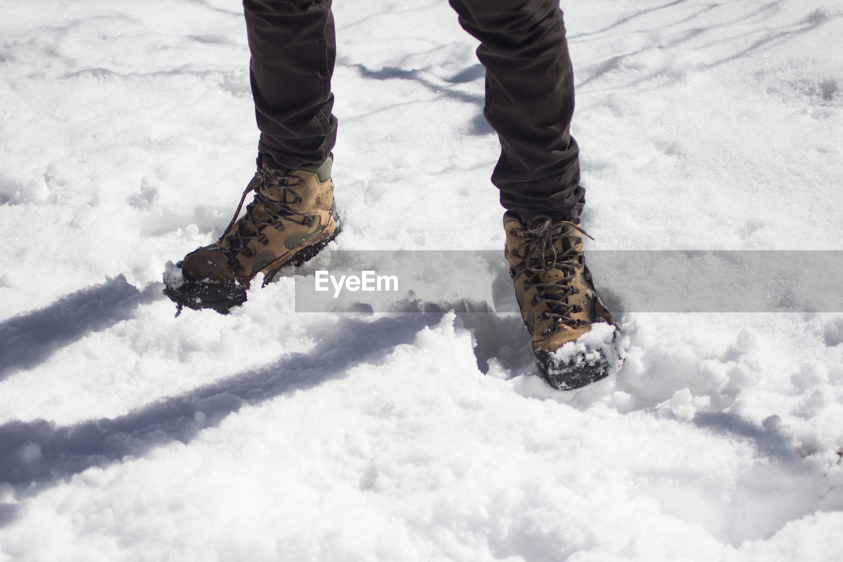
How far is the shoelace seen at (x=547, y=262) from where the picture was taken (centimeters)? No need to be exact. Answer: About 97 cm.
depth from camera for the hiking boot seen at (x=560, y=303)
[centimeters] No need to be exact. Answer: Around 95 cm.
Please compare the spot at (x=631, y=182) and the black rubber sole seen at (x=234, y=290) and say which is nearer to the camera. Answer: The black rubber sole seen at (x=234, y=290), by the look of it.
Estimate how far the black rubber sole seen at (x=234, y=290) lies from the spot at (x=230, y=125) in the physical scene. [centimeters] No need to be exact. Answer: Roughly 59 cm.
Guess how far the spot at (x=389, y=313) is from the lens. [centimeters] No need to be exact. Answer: That's 105 cm.
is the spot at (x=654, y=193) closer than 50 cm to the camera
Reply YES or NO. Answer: NO
